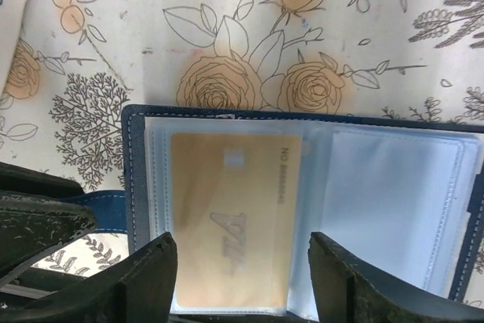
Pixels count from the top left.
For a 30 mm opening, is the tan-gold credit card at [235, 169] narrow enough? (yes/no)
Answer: no
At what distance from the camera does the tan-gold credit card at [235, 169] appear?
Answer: around 147 mm
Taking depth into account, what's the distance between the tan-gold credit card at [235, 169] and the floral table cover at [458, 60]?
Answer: around 97 mm
